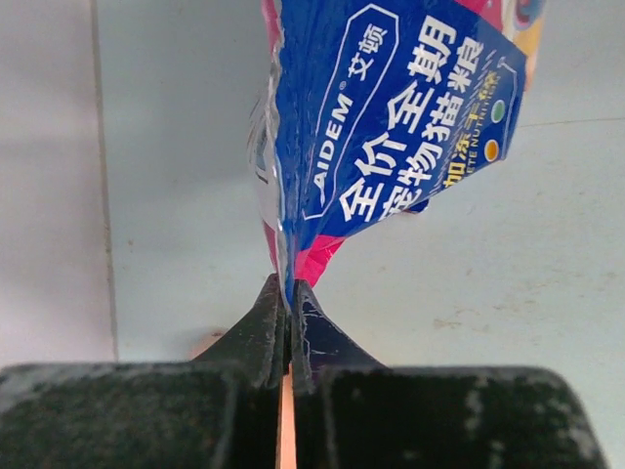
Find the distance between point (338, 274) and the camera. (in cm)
42 centimetres
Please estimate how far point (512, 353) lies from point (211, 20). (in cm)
45 centimetres
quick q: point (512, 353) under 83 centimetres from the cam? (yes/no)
yes
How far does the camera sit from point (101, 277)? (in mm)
580 millimetres
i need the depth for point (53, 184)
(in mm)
513 millimetres
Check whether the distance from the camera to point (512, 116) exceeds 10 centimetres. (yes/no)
yes
